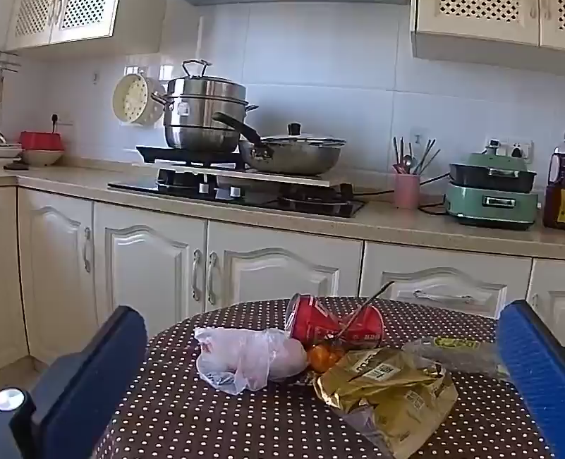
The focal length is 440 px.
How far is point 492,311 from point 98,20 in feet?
5.522

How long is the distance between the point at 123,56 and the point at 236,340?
1.771 m

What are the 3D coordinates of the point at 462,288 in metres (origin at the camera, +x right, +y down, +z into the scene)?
(0.415, 0.144, 0.950)

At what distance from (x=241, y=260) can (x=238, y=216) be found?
114mm

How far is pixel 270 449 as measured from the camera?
1.083ft

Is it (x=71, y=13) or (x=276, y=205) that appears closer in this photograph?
(x=276, y=205)

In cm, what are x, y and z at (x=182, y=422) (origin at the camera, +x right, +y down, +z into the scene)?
(-9.1, 17.4, 35.6)

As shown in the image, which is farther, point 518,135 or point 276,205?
point 518,135

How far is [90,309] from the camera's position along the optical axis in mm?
1322

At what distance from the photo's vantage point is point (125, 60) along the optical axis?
181.3 centimetres

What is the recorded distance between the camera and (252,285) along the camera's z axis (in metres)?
1.115

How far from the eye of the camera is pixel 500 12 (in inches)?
40.56

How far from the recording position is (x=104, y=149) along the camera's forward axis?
74.92 inches

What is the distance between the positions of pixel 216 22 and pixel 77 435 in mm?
1826

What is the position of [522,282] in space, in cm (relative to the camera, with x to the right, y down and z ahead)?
(55.3, 13.6, 90.1)

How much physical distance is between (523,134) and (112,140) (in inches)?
67.90

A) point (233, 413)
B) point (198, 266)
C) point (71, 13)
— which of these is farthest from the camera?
point (71, 13)

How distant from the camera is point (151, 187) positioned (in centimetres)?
133.0

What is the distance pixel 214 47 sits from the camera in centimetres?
166.6

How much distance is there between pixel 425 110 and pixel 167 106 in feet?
2.935

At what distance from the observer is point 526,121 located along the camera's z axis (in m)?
1.320

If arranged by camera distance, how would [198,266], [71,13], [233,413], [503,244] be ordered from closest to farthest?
[233,413], [503,244], [198,266], [71,13]

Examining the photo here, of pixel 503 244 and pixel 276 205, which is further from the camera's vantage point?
pixel 276 205
